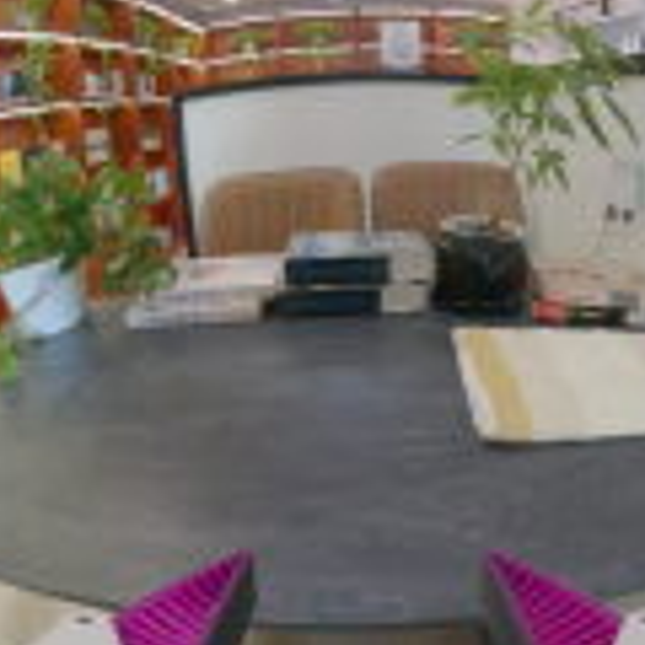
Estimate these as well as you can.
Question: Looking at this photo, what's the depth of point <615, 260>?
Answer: 621 mm

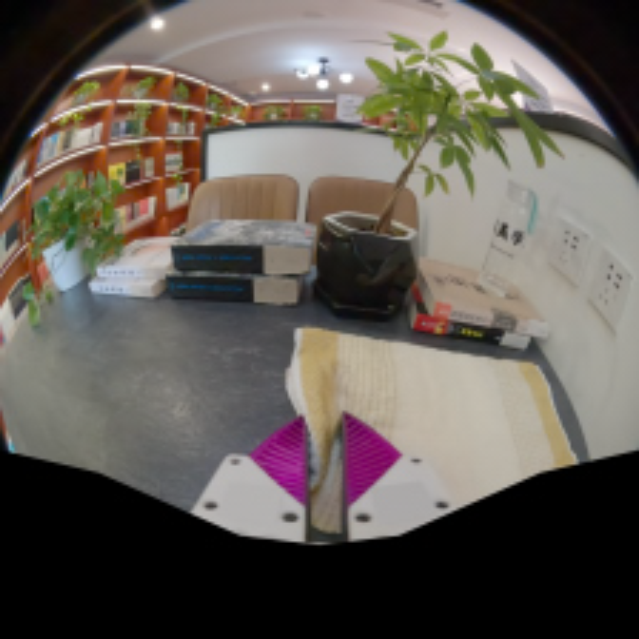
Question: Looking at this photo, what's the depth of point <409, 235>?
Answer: 290 mm

